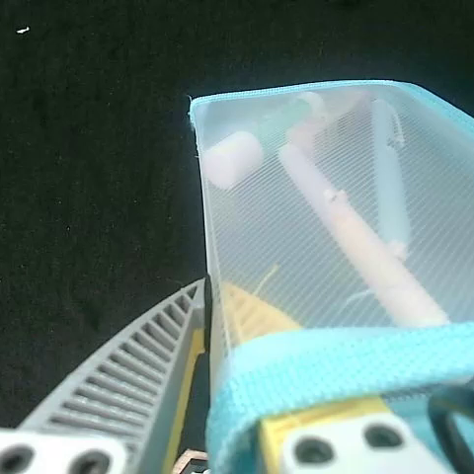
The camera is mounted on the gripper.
- width of the white eraser: 3.7 cm
